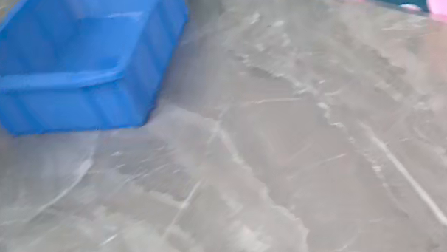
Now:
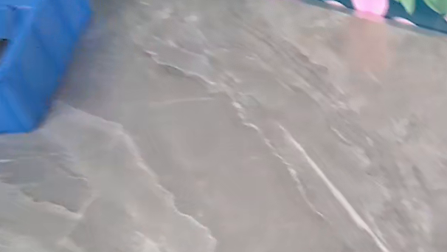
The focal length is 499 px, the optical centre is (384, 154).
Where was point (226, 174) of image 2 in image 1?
[313, 169]
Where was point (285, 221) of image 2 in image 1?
[370, 216]
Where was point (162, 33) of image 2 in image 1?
[251, 37]
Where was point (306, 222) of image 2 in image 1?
[391, 217]
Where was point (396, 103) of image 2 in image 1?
out of view
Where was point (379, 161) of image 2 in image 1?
out of view
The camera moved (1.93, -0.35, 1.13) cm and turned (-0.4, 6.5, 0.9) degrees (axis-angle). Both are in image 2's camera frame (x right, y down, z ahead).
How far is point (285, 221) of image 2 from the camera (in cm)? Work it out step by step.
In image 1: (370, 216)
Lens distortion: small, but non-square pixels can throw off triangulation
Depth by eye ≈ 34.7 cm
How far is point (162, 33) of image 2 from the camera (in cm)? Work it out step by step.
In image 1: (251, 37)
Lens distortion: small, but non-square pixels can throw off triangulation
Depth by eye ≈ 49.6 cm
